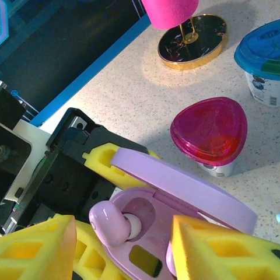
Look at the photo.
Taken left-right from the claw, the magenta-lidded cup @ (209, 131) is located 111 millimeters to the right.
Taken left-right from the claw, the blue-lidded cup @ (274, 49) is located 207 millimeters to the right.
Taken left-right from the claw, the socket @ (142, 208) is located 8 millimeters to the right.
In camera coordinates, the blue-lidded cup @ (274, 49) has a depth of 308 millimeters.
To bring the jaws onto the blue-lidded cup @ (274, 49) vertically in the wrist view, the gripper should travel 49 millimeters up.
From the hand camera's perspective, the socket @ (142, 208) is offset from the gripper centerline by 1 millimeter up.
